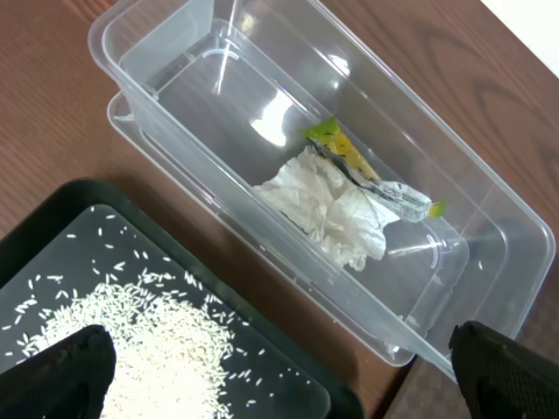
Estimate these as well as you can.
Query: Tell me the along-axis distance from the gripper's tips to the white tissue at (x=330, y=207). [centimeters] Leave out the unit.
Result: 19.6
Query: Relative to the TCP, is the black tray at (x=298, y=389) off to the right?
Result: Yes.
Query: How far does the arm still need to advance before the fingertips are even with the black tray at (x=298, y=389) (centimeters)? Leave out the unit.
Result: 13.7
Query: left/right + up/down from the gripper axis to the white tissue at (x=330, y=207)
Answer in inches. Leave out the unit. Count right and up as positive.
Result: 1.6, -2.2
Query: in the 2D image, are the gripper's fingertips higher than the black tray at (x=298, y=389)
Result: Yes.
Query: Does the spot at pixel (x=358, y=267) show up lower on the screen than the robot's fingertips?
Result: No.
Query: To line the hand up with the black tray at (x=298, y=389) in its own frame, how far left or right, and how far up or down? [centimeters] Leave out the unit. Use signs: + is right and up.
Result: 1.6, -18.9
